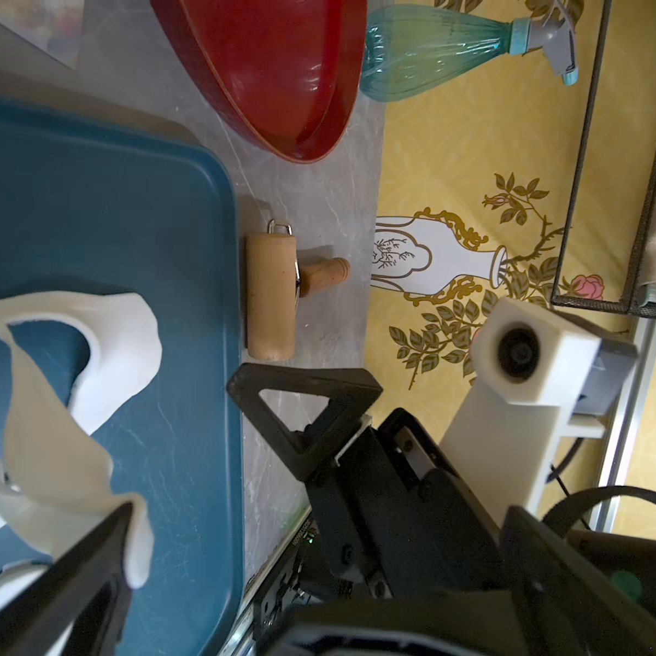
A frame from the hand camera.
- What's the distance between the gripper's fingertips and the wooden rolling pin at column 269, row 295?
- About 204 millimetres.
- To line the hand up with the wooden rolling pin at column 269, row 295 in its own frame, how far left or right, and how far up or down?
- Left 35 millimetres; down 26 millimetres.
